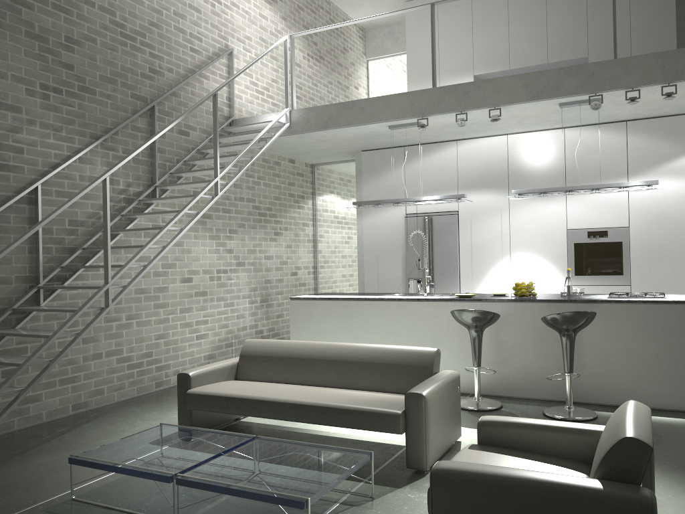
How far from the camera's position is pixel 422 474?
385 cm

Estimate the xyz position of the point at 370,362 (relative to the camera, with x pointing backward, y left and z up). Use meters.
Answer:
(-4.67, -0.22, -0.83)

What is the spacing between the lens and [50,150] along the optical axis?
215 inches

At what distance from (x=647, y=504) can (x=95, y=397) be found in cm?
516

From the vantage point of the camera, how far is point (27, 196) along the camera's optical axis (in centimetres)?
524

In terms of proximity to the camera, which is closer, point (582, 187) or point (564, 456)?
point (564, 456)

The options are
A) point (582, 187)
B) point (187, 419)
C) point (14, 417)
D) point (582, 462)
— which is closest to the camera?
point (582, 462)

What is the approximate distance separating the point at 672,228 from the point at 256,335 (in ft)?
17.7

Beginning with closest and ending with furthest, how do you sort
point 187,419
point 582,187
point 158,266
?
point 187,419
point 582,187
point 158,266

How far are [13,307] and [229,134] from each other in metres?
3.63

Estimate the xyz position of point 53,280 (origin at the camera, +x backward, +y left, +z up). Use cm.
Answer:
(-545, 265, -22)

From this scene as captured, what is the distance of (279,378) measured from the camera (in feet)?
16.4

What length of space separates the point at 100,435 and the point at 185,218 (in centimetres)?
289

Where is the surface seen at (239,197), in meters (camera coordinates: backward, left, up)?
(-8.00, 1.39, 0.80)

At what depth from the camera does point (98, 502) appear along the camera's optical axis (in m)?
3.50

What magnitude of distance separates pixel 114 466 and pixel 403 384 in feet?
6.90

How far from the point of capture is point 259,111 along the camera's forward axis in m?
8.48

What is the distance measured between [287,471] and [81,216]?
3707 millimetres

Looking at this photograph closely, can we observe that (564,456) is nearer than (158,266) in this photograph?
Yes

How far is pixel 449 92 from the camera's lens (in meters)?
6.53

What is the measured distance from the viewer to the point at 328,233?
9.66m

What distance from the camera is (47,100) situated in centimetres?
544

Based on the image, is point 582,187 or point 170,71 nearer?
point 582,187
